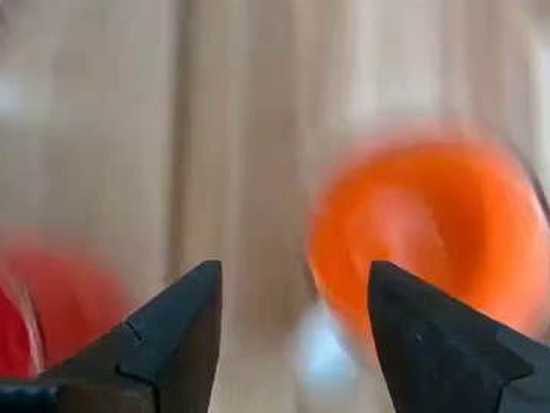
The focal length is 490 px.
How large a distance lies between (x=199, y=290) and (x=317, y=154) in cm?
21.0

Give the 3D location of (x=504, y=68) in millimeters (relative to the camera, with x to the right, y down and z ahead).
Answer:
(130, -79, 279)

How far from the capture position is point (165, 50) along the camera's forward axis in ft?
0.854

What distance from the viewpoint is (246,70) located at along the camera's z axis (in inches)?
11.81

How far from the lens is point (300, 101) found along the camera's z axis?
0.293 metres

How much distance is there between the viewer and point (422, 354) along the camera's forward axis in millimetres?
80

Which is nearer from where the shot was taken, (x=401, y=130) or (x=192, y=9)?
(x=401, y=130)

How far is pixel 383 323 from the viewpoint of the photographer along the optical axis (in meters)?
0.095

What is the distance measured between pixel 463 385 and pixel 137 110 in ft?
0.746

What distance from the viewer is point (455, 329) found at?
0.242ft

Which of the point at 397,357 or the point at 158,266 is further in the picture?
the point at 158,266

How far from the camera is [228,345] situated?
0.927 feet

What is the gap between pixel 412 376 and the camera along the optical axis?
0.084 metres

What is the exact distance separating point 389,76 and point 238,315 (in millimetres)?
166

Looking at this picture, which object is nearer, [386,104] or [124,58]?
[124,58]

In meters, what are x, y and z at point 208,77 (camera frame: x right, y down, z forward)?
(-0.042, -0.081, 0.303)

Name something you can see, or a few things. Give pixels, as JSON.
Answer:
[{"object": "orange mug", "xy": [434, 237]}]

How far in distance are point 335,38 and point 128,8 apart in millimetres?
121
